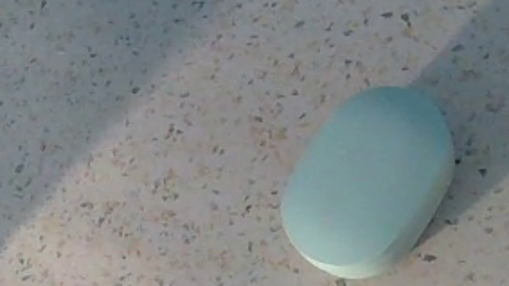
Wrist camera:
Query: Is the light blue case at (369, 180) less broad than 3 inches? (yes/no)
Result: Yes.
Query: To sit in the horizontal centre of the image, should the light blue case at (369, 180) move right or left?
Result: left
